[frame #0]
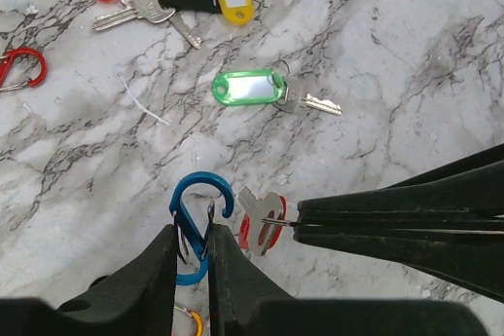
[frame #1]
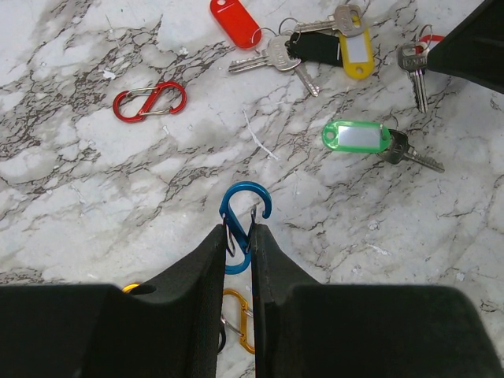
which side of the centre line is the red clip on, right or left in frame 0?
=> left
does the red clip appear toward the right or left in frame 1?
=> left
